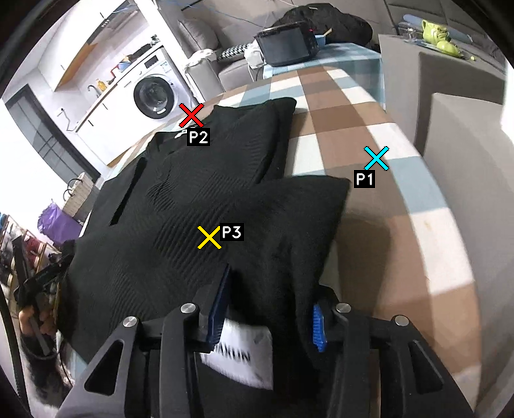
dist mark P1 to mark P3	16.0 cm
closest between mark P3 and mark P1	mark P3
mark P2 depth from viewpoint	47.0 cm
